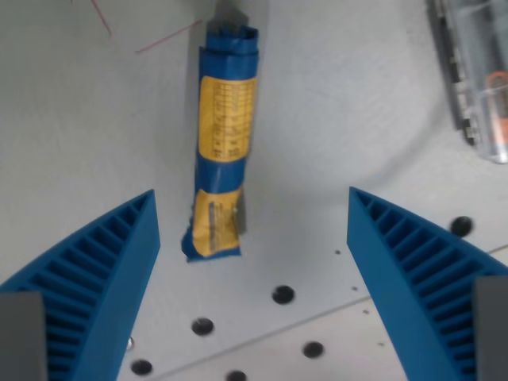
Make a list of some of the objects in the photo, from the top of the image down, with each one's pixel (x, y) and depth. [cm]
clear plastic container: [479, 28]; 27.7 cm
blue yellow rolled wrapper: [228, 60]; 26.3 cm

